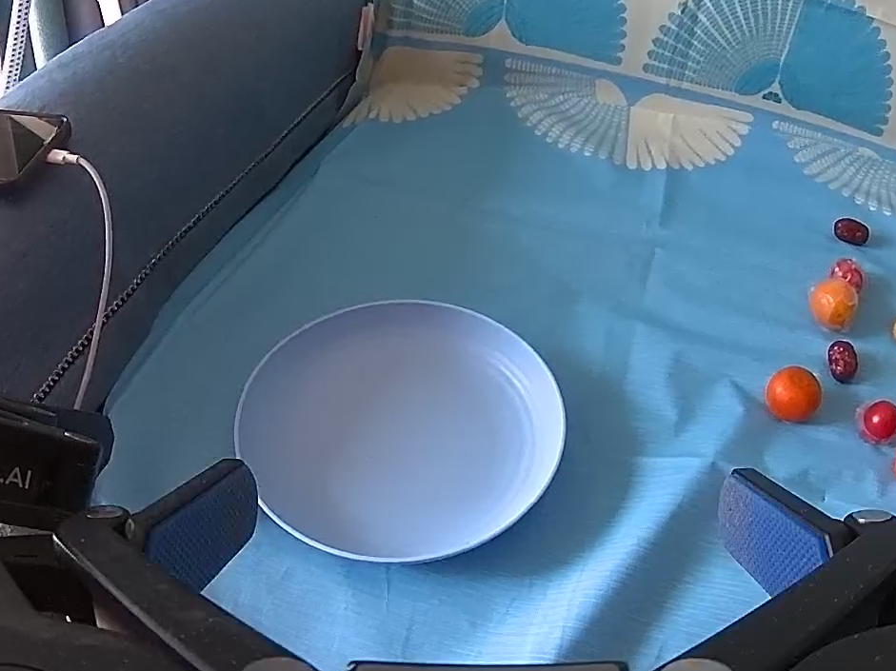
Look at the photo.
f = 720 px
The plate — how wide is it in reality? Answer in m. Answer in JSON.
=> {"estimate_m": 0.196}
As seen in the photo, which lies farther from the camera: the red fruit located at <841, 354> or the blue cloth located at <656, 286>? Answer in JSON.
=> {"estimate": "blue cloth"}
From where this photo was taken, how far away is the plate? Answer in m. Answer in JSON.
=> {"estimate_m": 0.432}
